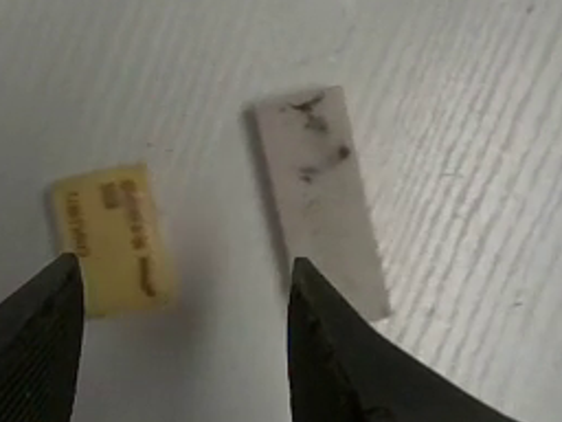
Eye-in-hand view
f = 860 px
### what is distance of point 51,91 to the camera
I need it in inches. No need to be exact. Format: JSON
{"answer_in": 8}

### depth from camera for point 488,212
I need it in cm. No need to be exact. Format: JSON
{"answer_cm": 21}

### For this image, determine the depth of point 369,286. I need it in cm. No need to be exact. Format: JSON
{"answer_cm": 20}

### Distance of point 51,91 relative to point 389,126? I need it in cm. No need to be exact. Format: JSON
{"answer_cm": 8}

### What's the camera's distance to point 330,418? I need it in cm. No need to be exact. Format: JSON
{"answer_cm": 9}

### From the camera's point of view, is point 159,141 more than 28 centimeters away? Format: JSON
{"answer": false}

